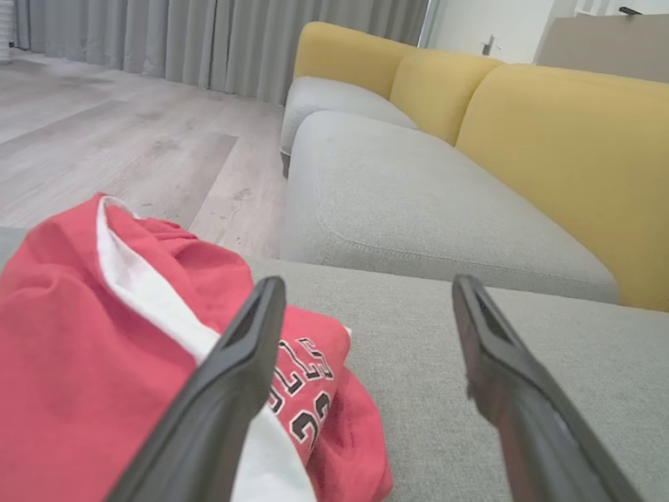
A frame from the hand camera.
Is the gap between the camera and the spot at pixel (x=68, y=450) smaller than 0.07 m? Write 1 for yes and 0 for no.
0

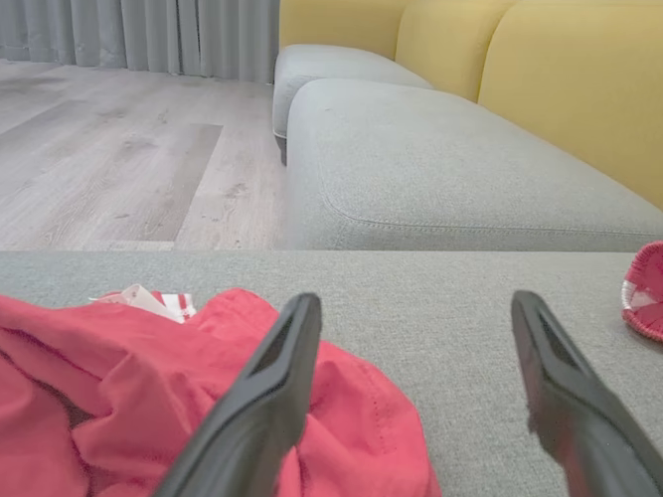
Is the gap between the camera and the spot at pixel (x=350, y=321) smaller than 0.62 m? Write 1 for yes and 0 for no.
1

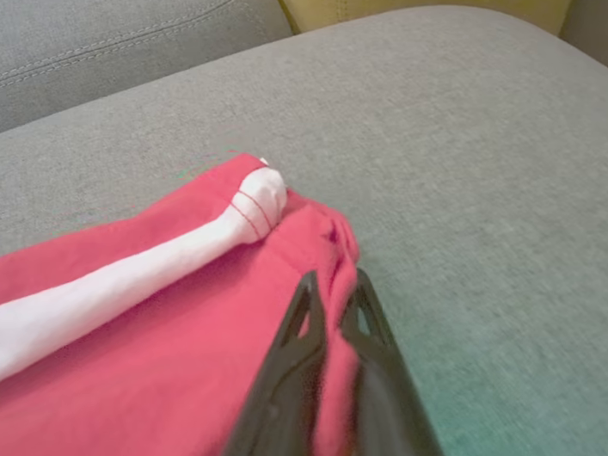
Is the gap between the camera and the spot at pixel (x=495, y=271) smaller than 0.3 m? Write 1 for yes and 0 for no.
1

